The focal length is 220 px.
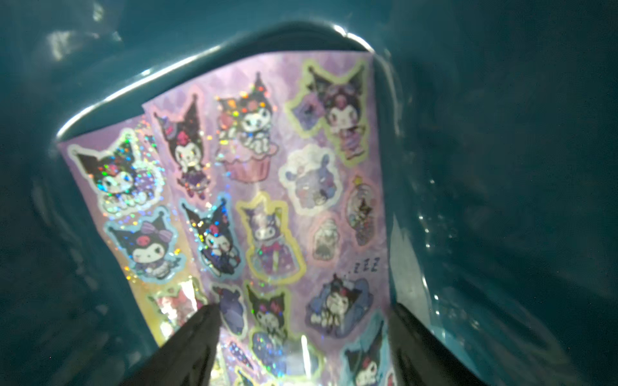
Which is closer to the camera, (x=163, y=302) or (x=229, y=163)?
(x=229, y=163)

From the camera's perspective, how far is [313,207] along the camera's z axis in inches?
2.80

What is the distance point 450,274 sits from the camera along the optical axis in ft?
0.258

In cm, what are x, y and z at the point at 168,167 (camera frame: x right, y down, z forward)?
(-4.6, -0.8, 7.4)

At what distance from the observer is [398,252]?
0.080 meters

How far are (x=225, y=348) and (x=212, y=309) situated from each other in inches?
0.74

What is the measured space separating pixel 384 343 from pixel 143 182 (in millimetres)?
108

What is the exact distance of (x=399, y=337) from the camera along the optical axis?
0.277ft

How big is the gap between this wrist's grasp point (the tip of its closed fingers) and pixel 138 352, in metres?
0.075

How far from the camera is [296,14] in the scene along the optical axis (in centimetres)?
6.3

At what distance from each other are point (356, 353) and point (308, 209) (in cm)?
5.7

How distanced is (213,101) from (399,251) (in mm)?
79

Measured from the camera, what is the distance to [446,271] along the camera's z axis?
7.9 cm

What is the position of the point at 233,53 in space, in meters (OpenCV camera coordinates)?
(-0.021, -0.040, 0.066)

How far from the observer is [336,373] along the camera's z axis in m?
0.083

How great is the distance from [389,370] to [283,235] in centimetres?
7.5

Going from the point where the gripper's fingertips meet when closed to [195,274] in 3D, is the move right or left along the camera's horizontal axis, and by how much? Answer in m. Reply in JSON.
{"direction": "left", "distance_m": 0.043}

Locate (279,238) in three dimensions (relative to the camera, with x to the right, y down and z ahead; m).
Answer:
(-0.008, 0.014, 0.072)

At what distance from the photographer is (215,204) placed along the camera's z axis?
72 mm

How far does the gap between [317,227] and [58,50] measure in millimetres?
98

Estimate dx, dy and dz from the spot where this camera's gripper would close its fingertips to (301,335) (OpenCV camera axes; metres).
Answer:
(-0.001, -0.001, -0.016)

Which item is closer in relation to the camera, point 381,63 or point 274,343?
point 381,63

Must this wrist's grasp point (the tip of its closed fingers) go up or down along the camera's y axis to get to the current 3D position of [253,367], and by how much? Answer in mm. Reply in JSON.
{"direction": "down", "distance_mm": 18}

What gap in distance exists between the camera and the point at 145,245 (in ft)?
0.268
